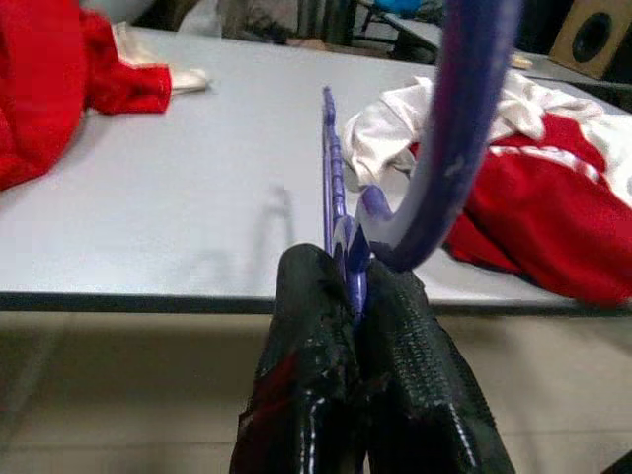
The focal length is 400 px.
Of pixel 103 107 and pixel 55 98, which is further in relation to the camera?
pixel 103 107

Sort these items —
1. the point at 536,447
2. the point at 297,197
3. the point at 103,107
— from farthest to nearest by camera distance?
1. the point at 536,447
2. the point at 103,107
3. the point at 297,197

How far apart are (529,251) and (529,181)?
4.9cm

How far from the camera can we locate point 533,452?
92.7 cm

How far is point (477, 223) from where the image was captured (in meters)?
0.295

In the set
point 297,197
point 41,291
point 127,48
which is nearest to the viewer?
point 41,291

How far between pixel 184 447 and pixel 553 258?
831 millimetres

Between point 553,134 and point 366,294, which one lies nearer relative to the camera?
point 366,294

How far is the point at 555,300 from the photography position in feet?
0.913

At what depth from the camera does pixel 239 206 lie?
0.321 metres

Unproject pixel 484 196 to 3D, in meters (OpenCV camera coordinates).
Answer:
(0.120, -0.028, 0.287)

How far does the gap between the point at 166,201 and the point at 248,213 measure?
64 millimetres

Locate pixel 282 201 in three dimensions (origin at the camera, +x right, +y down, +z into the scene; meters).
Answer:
(-0.027, -0.028, 0.336)

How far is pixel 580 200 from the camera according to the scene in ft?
0.905

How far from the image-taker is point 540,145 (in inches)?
17.13

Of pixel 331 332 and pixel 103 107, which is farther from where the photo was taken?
pixel 103 107

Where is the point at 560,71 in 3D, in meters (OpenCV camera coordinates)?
(0.619, -0.415, 1.017)

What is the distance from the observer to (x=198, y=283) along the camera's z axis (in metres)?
0.246

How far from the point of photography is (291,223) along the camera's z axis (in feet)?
1.026

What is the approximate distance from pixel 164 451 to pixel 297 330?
93.1 cm

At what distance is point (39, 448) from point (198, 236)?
0.813m

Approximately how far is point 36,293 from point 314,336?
225 mm

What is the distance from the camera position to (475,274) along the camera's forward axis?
293 mm
